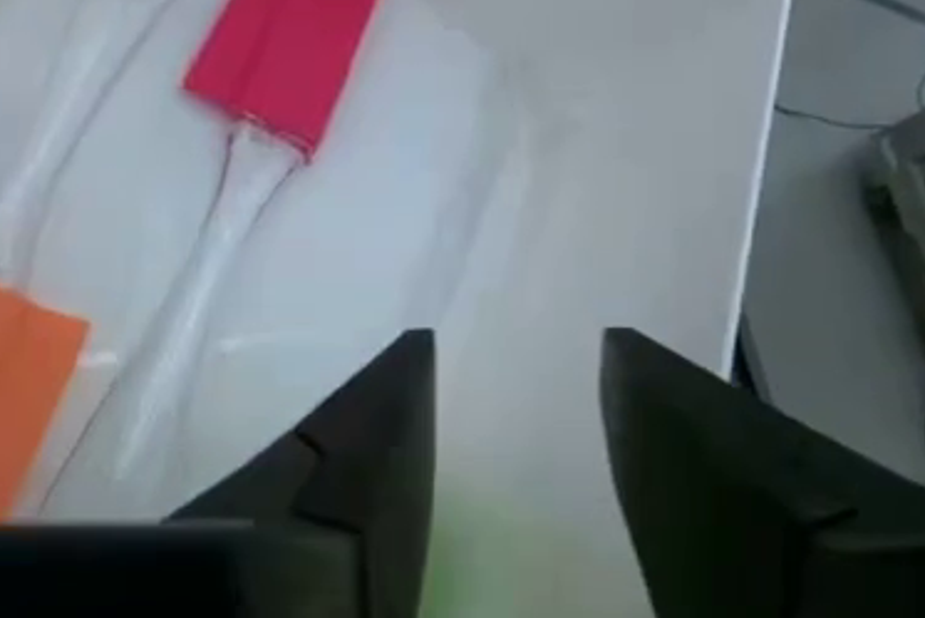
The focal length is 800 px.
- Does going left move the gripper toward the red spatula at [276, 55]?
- yes
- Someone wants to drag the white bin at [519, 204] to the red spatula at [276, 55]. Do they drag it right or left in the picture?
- left
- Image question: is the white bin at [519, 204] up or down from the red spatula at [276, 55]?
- down
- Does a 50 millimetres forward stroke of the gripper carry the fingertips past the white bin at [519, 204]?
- no
